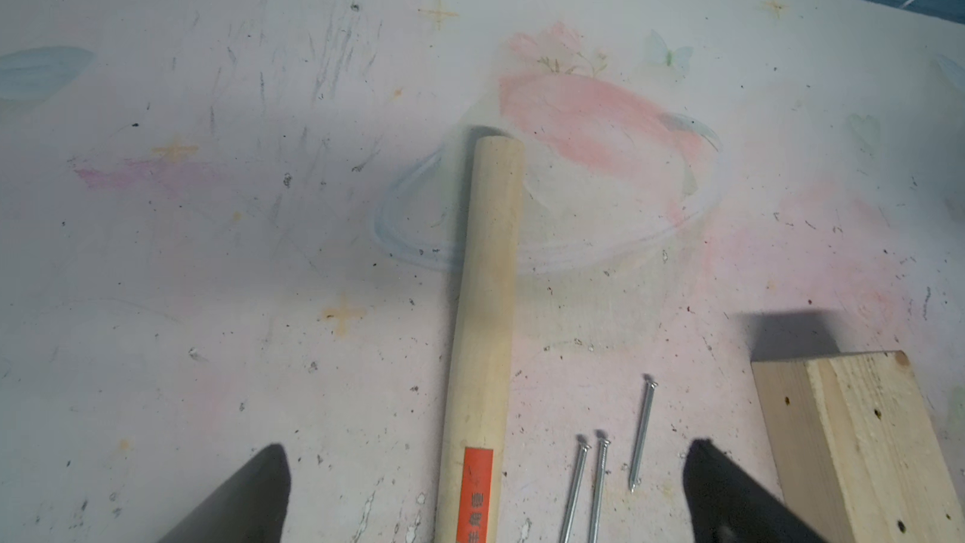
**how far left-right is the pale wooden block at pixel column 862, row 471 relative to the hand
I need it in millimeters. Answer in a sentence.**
Seen from the wrist camera, the pale wooden block at pixel column 862, row 471 is offset from the fingertips by 208mm right.

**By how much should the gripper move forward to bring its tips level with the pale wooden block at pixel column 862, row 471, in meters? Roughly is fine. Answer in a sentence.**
To be level with the pale wooden block at pixel column 862, row 471, the gripper must still advance 0.08m.

